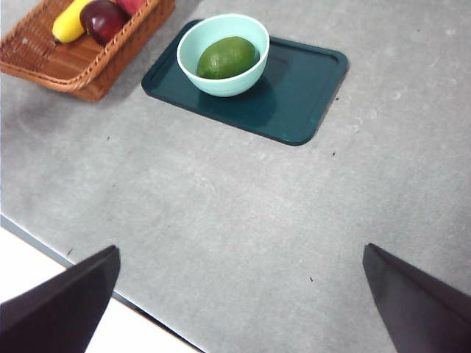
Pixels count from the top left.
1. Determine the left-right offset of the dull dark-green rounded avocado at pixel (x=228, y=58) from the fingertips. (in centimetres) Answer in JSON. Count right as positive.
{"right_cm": -1.7}
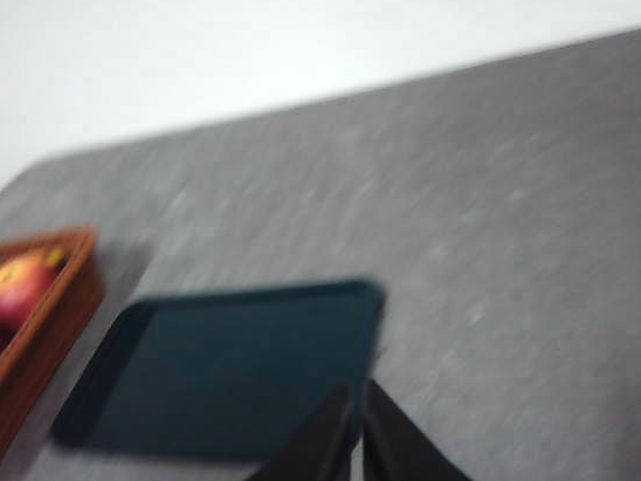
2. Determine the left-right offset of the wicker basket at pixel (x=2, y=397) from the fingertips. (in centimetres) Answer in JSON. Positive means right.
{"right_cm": -28.9}
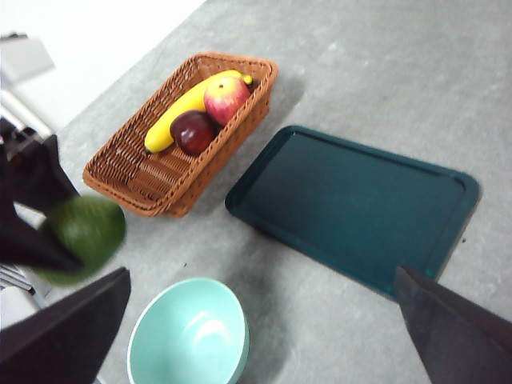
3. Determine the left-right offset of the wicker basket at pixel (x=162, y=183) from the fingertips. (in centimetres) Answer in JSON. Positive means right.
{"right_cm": -14.8}
